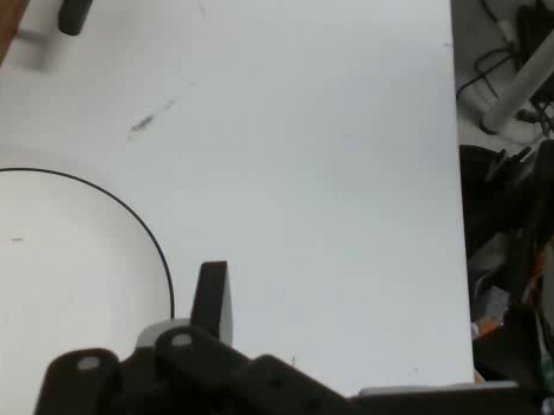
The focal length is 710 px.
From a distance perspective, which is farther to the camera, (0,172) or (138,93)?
(138,93)

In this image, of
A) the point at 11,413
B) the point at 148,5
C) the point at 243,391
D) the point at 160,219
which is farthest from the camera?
the point at 148,5

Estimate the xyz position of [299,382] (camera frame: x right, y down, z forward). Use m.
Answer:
(0.003, 0.027, 0.113)

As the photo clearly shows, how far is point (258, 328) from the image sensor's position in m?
0.472

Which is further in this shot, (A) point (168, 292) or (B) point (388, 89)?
(B) point (388, 89)

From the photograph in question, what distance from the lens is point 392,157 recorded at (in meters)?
0.547

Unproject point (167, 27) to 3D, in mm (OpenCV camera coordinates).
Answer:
(-86, -140, 554)

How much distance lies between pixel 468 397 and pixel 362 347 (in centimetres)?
37.0

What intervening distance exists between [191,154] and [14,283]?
5.94 inches

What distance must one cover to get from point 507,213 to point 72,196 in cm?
67.3

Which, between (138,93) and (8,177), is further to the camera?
(138,93)

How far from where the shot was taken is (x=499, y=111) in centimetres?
128.2

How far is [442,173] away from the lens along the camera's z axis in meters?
0.551

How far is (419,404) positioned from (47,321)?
0.354m

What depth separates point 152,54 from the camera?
1.775 ft

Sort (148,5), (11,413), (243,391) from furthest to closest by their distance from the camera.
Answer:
(148,5)
(11,413)
(243,391)

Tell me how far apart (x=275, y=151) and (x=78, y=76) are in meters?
0.155

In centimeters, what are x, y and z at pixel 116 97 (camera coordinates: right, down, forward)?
(-11.7, -8.0, 52.0)

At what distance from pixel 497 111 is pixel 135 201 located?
0.950 metres

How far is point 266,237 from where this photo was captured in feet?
1.636

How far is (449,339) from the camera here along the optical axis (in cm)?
49.7

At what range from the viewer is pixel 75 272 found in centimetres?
44.4

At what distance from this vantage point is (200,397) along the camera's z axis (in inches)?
4.85
